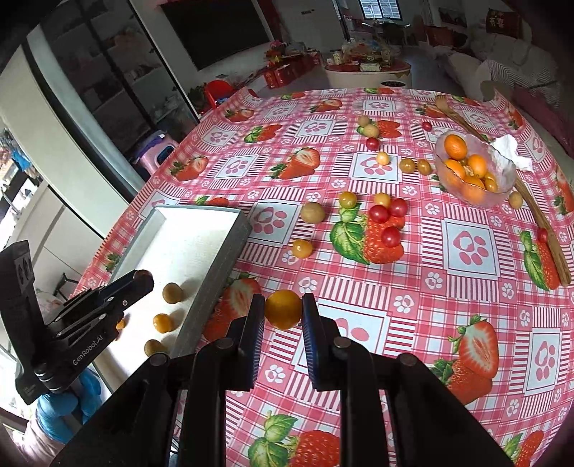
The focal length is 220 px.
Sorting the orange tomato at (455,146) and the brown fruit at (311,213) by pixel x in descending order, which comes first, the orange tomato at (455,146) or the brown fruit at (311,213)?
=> The orange tomato.
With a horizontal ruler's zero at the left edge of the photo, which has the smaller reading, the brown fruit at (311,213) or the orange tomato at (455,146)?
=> The brown fruit.
